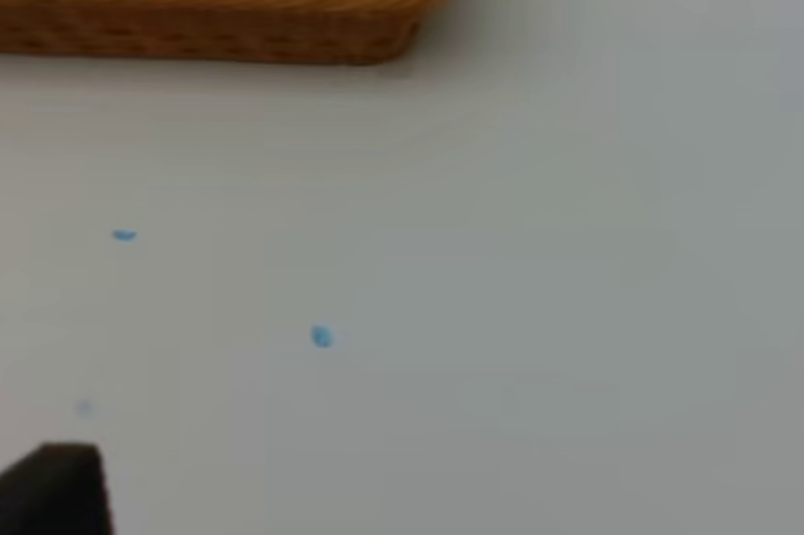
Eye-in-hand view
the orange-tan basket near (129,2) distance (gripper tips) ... 0.419 m.
